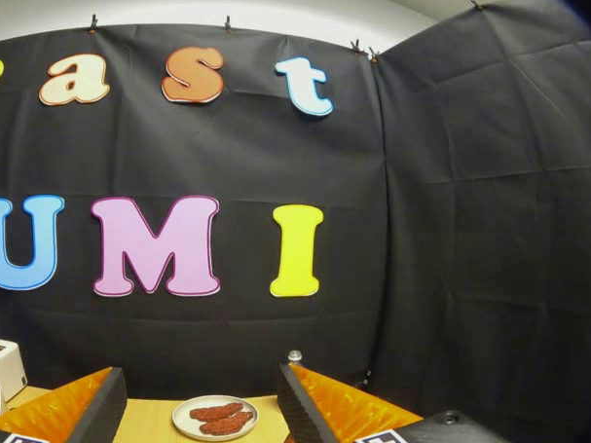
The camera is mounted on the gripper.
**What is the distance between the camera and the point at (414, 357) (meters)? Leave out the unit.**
0.925

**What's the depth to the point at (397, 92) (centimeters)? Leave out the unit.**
117.6

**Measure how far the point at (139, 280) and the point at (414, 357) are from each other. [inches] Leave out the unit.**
36.7

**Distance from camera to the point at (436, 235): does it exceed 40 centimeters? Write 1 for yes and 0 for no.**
1

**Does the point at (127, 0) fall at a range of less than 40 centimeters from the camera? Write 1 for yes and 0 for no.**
0

